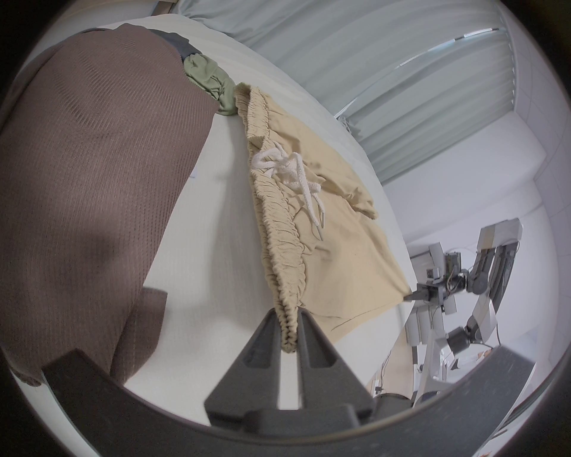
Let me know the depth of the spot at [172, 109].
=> It's 10.0 centimeters away.
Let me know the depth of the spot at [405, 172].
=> It's 172.9 centimeters away.
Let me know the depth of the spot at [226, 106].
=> It's 17.8 centimeters away.
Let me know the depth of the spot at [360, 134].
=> It's 128.4 centimeters away.
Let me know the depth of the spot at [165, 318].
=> It's 7.7 centimeters away.
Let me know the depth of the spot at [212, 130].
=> It's 16.7 centimeters away.
